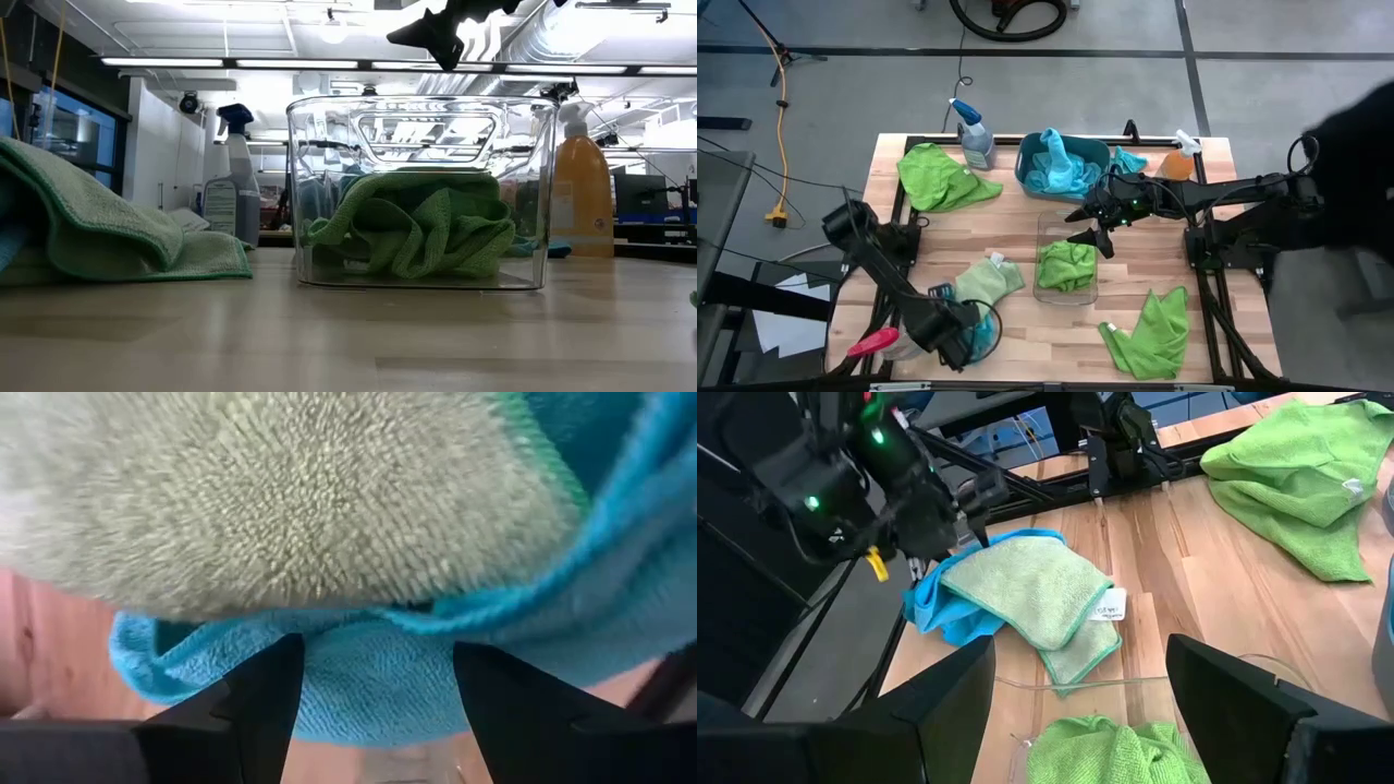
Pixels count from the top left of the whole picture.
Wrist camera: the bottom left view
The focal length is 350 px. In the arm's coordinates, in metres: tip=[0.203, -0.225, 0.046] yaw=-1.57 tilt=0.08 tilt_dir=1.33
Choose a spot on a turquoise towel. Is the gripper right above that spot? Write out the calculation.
Turquoise towel: pixel (376, 680)
Where the gripper would land: (383, 651)
Offset right in the image ≈ -0.002 m
Offset up in the image ≈ -0.011 m
Image right, in the arm's axes = (cos(yaw), sin(yaw)) = (cos(-1.57), sin(-1.57)) = (0.001, -1.000)
Image up, in the arm's axes = (-sin(yaw), cos(yaw)) = (1.000, 0.001)
Move = offset right × image right + offset up × image up = -0.002 × (0.001, -1.000) + (-0.011) × (1.000, 0.001) = (-0.011, 0.002) m
Target = tip + move = (0.203, -0.225) + (-0.011, 0.002) = (0.192, -0.223) m
Length of the move = √((-0.011)² + 0.002²) = 0.011 m
Lined up (within 0.02 m)? 0.011 < 0.02, so yes
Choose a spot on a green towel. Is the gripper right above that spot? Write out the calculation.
Green towel: pixel (274, 491)
Where the gripper would land: (383, 651)
Offset right in the image ≈ -0.027 m
Offset up in the image ≈ 0.049 m
Image right, in the arm's axes = (cos(yaw), sin(yaw)) = (cos(-1.57), sin(-1.57)) = (0.001, -1.000)
Image up, in the arm's axes = (-sin(yaw), cos(yaw)) = (1.000, 0.001)
Move = offset right × image right + offset up × image up = -0.027 × (0.001, -1.000) + 0.049 × (1.000, 0.001) = (0.049, 0.027) m
Target = tip + move = (0.203, -0.225) + (0.049, 0.027) = (0.252, -0.198) m
Length of the move = √(0.049² + 0.027²) = 0.056 m
Lined up (within 0.02 m)? 0.056 ≥ 0.02, so no
